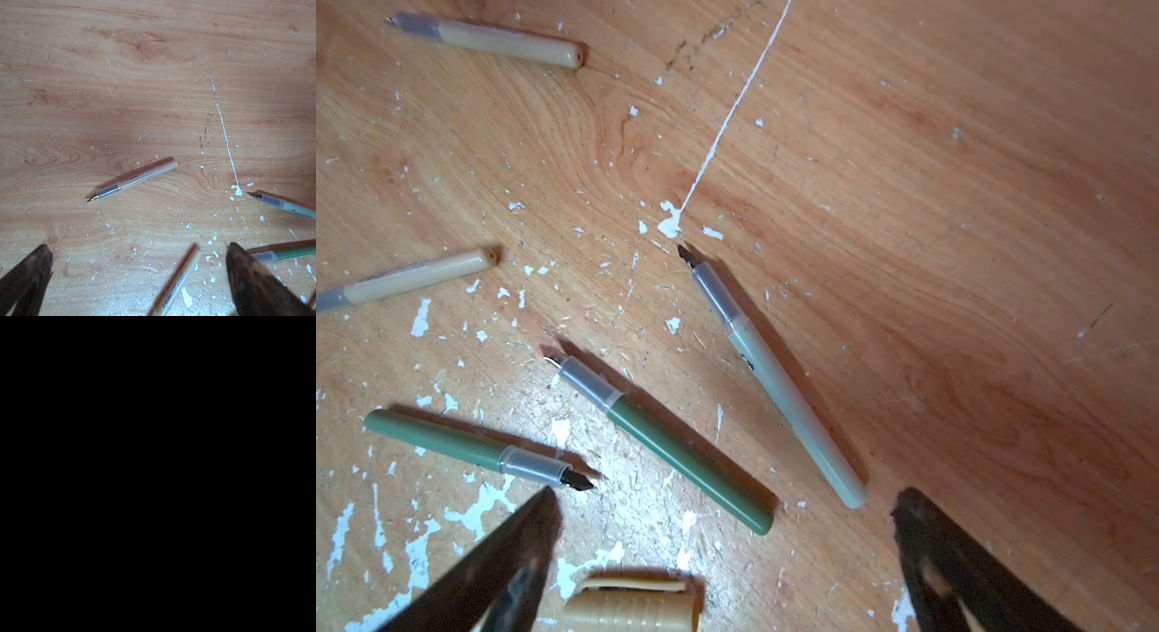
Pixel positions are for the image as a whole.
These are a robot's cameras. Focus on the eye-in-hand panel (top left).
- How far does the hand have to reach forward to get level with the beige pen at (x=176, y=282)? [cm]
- Roughly 5.8 cm ahead of the tips.
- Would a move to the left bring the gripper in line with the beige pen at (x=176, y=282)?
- no
